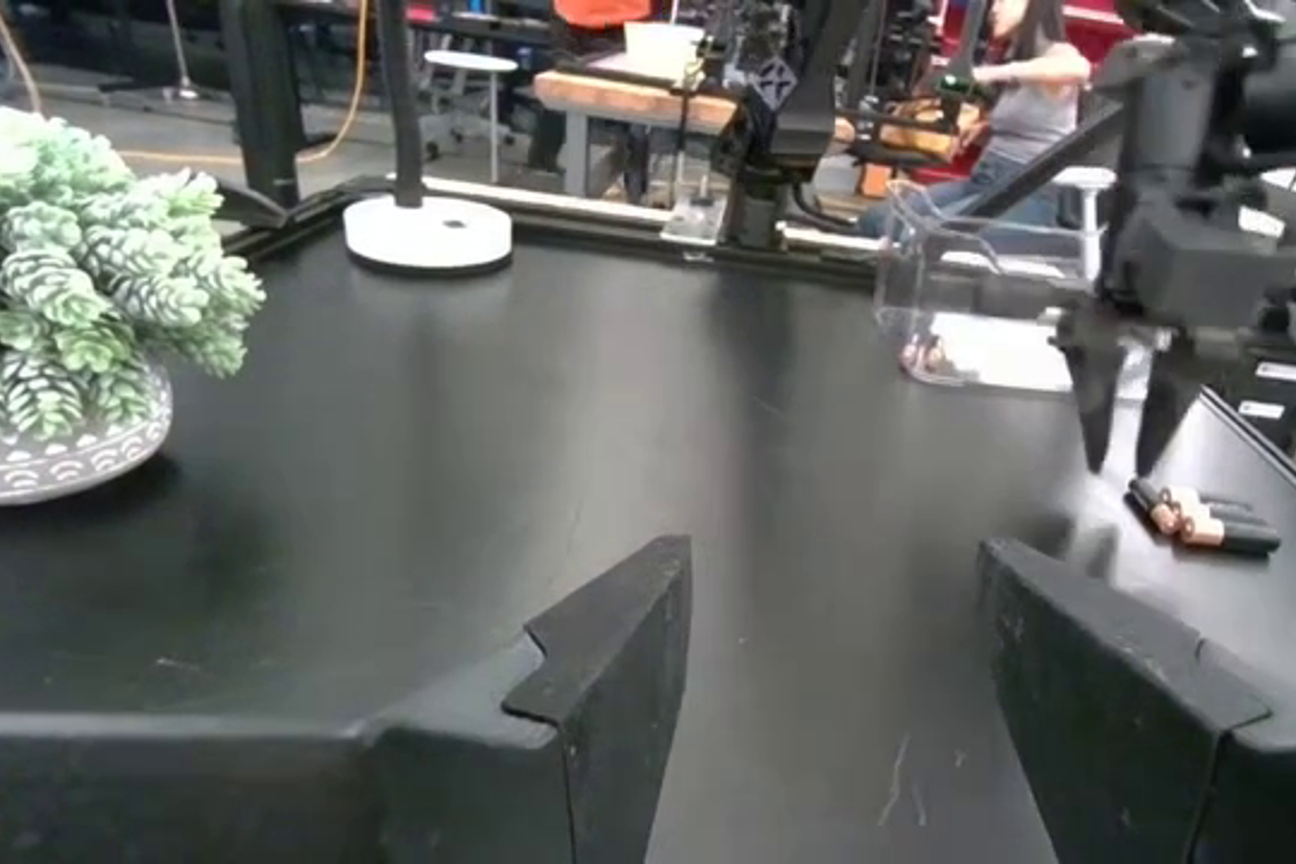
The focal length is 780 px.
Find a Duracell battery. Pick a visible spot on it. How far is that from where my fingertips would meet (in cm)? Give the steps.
Where the fingertips would meet: at (838, 579), depth ≈ 11.0 cm
Duracell battery: at (1242, 538), depth ≈ 48.5 cm
Forward = object depth - fingertip depth = 48.5 - 11.0 = 37.5 cm
Right of the fingertips ≈ 28.9 cm
Down from the fingertips ≈ 4.1 cm
Total distance = √(forward² + right² + down²) = √(37.5² + 28.9² + 4.1²) = 47.5 cm
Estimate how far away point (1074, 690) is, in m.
0.078
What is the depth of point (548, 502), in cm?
44.8
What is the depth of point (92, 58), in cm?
421.2
